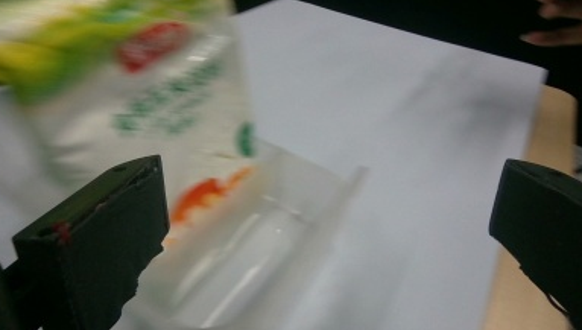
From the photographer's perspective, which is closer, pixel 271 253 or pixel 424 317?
pixel 424 317

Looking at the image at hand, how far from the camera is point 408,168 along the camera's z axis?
32.1cm

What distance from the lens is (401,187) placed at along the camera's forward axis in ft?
0.988

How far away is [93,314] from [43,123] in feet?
0.284

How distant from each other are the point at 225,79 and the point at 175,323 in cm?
15.1

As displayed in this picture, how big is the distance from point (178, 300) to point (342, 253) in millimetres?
118

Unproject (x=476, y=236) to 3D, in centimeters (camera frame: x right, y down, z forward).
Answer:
(15.1, 5.8, 26.5)

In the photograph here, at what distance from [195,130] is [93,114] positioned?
6.2 cm

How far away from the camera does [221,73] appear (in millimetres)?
194

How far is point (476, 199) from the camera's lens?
11.57 inches

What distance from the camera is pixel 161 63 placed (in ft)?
0.514

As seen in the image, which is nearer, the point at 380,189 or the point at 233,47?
the point at 233,47

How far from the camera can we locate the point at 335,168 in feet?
1.038

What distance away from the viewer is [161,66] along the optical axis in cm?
15.7

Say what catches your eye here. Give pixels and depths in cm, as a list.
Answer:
- tub (280, 227): 26.2 cm
- pouch (119, 73): 13.8 cm

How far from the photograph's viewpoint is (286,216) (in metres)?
0.270

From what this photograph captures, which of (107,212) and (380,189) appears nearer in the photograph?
(107,212)

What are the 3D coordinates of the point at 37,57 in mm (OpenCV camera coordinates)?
(-82, -35, 107)
